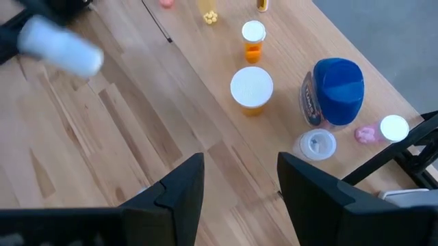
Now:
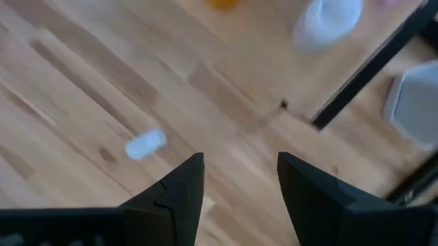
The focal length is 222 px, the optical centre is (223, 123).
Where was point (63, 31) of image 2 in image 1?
[126, 90]
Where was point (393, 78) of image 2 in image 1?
[378, 194]
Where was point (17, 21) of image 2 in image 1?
[97, 75]
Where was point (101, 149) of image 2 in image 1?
[118, 189]
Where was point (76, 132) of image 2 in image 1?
[103, 168]
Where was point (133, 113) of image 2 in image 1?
[156, 165]
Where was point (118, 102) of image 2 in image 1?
[147, 153]
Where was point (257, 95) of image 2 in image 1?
[261, 178]
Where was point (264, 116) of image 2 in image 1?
[263, 198]
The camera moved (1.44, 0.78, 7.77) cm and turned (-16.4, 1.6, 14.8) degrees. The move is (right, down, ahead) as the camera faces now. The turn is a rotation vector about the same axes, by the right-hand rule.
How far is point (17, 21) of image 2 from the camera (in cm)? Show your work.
Same point in image 1: (97, 75)
Lens distortion: small
Without the rotation = (97, 75) rotated by (16.4, -1.6, -14.8) degrees = (59, 42)
Disparity in x = 59 - 17 = 42 px
Pixels from centre = 59 - 223 = -164 px
Depth = (focal length * move right - pixels from centre * move ahead) / disparity = (222 * 1.44 - (-164) * 7.77) / 42 = (319.68 - (-1274.28)) / 42 = 1593.96 / 42 = 38.0 cm
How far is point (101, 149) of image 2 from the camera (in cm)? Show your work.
Same point in image 1: (118, 189)
Lens distortion: small
Without the rotation = (118, 189) rotated by (16.4, -1.6, -14.8) degrees = (128, 149)
Disparity in x = 128 - 101 = 27 px
Pixels from centre = 128 - 223 = -95 px
Depth = (focal length * move right - pixels from centre * move ahead) / disparity = (222 * 1.44 - (-95) * 7.77) / 27 = (319.68 - (-738.15)) / 27 = 1057.83 / 27 = 39.2 cm
